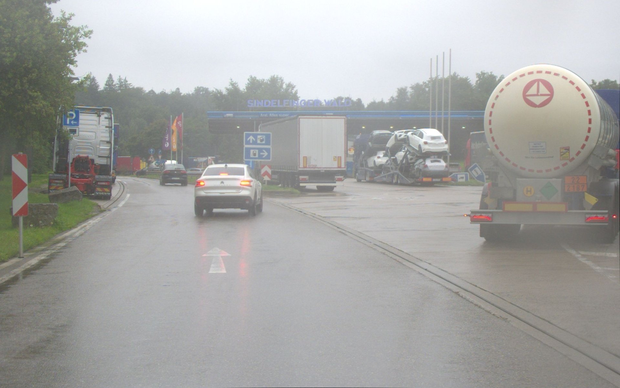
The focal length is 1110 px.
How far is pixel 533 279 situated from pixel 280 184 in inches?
1659

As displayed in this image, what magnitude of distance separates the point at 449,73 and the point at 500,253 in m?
3.34

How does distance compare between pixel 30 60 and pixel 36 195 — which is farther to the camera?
pixel 30 60

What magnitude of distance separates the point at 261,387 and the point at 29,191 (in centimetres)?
1143

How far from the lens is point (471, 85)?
20.0m

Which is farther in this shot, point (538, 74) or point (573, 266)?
point (538, 74)

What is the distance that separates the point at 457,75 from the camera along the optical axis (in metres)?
20.0

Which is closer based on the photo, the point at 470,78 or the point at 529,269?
the point at 529,269

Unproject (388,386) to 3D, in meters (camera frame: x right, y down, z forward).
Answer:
(0.56, 1.34, 7.61)

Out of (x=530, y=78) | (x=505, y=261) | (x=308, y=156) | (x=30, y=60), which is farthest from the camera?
(x=308, y=156)

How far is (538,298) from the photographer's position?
41.3 ft

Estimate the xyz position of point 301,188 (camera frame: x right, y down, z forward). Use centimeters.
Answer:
(-31, -10, 5421)

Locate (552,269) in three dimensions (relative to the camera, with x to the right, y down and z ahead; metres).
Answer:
(3.53, 1.14, 16.00)

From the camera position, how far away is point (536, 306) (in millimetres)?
11960

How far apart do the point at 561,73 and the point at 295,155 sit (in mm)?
37964

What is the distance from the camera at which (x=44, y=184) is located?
1798 cm

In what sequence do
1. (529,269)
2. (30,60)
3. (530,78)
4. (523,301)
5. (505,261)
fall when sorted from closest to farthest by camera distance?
(523,301) < (529,269) < (505,261) < (530,78) < (30,60)

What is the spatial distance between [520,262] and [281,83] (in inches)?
1709

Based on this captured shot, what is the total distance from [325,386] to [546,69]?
43.8 ft

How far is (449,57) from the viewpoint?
20.0 m

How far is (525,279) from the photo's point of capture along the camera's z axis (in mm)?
14425

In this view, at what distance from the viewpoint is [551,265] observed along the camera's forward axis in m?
16.5

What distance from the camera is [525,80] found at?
1972 centimetres
